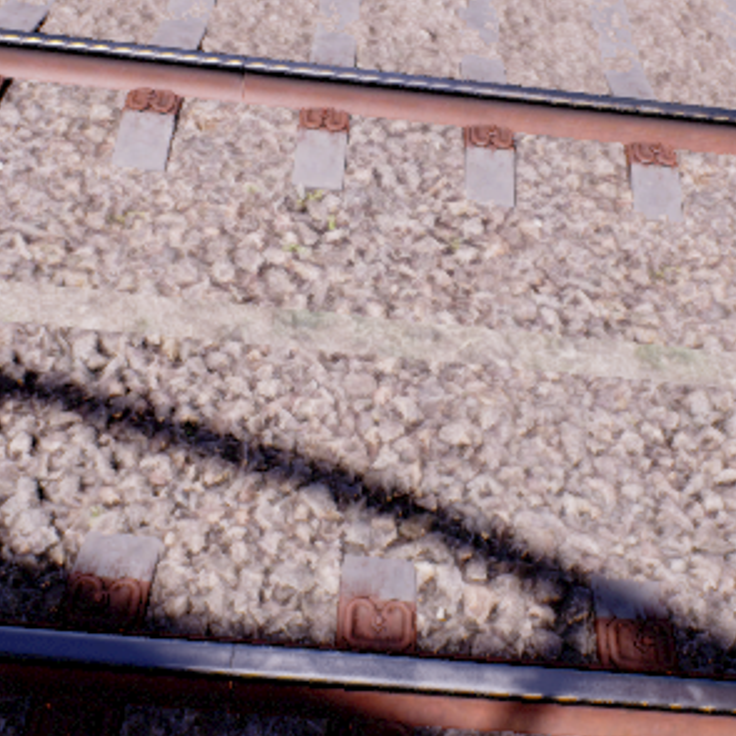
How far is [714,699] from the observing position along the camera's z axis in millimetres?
2276

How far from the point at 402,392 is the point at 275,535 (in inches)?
28.0

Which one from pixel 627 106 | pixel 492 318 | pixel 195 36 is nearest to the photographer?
pixel 492 318

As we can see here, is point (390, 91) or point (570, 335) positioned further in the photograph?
point (390, 91)

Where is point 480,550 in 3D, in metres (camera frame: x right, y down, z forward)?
(0.36, 0.55, 2.66)

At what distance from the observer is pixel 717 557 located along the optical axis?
2.72 m

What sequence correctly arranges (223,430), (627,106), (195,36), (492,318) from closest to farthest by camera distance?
1. (223,430)
2. (492,318)
3. (627,106)
4. (195,36)

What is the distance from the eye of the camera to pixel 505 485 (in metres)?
2.81

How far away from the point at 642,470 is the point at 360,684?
1.27 metres

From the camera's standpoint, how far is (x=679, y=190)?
11.6 feet

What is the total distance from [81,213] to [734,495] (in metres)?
2.73

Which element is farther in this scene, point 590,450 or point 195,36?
point 195,36

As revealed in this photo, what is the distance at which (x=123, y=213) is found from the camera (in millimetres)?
3311

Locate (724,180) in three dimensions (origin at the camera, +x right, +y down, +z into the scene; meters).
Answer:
(1.68, -0.89, 3.61)

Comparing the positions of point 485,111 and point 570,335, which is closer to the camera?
point 570,335

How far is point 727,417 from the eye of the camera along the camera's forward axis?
3.08 meters

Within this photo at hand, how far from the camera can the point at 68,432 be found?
9.11 ft

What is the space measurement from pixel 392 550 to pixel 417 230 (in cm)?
138

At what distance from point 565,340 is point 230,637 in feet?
5.58

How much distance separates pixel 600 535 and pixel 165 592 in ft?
4.49

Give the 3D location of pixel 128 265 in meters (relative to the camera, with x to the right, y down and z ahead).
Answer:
(-0.96, -0.43, 3.22)

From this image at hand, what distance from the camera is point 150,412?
2.86 meters

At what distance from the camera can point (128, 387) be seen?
115 inches
